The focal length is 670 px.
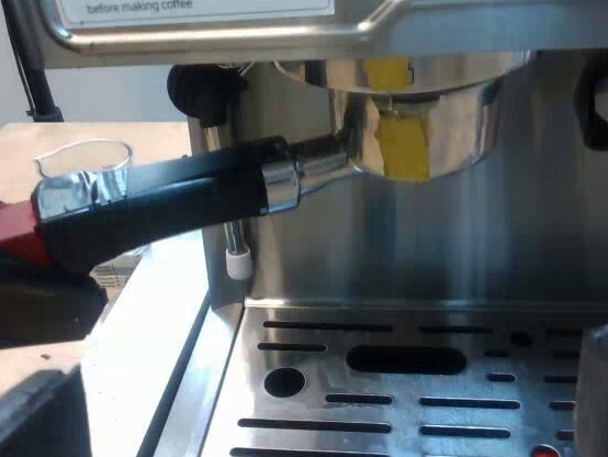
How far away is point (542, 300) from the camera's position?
0.338 meters

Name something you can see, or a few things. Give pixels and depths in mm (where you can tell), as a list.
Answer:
- tray (396, 410): 291 mm
- measuring glass (83, 159)
- holder (440, 124): 214 mm

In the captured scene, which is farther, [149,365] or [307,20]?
[149,365]

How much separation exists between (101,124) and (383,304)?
48.4 centimetres

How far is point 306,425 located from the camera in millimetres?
291

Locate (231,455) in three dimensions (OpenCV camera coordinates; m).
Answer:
(-0.030, 0.095, 0.279)

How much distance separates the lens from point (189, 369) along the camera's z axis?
0.331m

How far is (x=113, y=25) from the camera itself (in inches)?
6.83

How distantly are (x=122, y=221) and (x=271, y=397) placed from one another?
4.96 inches

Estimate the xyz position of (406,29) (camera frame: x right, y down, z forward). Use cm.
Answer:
(2.5, -4.8, 16.4)

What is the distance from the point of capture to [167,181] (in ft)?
0.732

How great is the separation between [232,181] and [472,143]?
0.081 m

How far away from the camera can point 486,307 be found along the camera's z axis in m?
0.341

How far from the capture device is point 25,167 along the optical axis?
65.8 centimetres

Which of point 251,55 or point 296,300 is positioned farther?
point 296,300

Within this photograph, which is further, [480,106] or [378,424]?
[378,424]

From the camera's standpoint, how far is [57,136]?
2.343 ft

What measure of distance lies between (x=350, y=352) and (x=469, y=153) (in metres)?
0.135
